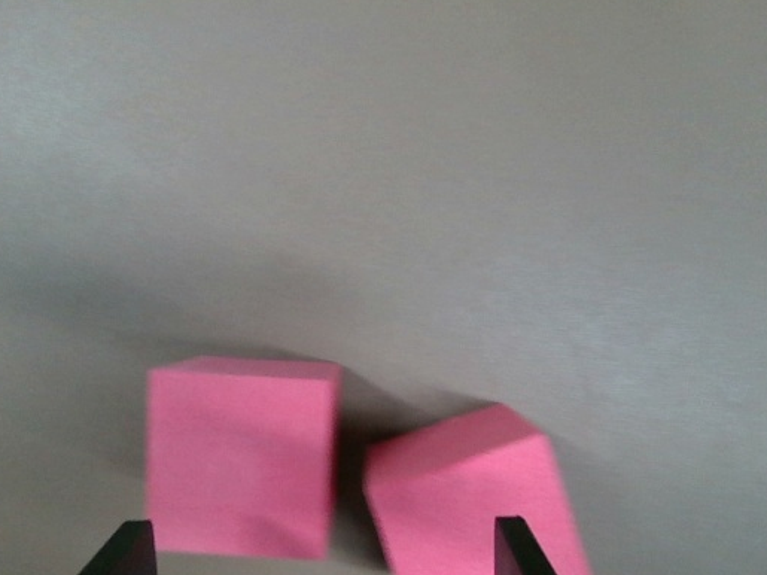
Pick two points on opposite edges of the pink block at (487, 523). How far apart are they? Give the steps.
Real size ≈ 6.1 cm
Edge pixels: (388, 556), (566, 497)
Size in the image = √((566 - 388)² + (556 - 497)²) = 188 px
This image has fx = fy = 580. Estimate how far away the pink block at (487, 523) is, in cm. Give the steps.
Distance = focal length × real size / size in the image = 580 × 6.1 / 188 = 18.8 cm
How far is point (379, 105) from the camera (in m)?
0.240
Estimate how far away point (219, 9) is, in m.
0.241
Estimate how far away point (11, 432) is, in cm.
24.5
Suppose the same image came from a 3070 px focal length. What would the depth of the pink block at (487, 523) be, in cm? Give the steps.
Distance = focal length × real size / size in the image = 3070 × 6.1 / 188 = 99.6 cm
